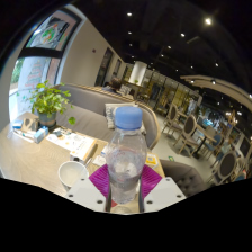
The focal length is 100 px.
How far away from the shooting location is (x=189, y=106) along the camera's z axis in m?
5.847

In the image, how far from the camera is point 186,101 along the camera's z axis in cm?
584.2

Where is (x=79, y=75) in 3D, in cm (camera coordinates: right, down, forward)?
(-120.3, -125.9, 205.5)

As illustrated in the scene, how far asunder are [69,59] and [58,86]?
2.146 feet

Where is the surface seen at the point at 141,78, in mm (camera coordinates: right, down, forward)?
(753, -2448, 4644)

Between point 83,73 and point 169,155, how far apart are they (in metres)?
2.981

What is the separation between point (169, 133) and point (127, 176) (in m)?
3.537

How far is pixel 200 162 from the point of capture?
210.2 cm

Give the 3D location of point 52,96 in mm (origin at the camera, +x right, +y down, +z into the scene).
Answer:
(-406, -160, 401)

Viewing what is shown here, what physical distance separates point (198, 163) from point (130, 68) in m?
6.364

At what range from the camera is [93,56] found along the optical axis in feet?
7.353

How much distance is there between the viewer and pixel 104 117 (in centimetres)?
135.5

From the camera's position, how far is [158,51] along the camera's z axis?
2.970 meters

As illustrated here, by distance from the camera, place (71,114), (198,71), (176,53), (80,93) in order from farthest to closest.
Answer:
(198,71) → (176,53) → (80,93) → (71,114)

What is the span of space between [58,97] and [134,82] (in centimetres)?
485.0

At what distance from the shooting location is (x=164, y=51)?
2694 millimetres

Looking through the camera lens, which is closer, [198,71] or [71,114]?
[71,114]

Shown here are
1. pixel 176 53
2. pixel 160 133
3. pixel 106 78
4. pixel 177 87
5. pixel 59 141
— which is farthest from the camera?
pixel 177 87

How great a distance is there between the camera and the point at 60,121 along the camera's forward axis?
3.139 ft

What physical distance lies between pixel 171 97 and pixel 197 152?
14.789 feet

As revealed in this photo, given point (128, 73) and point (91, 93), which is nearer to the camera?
point (91, 93)

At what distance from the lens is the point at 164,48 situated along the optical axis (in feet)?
8.206

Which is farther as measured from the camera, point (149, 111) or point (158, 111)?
point (158, 111)
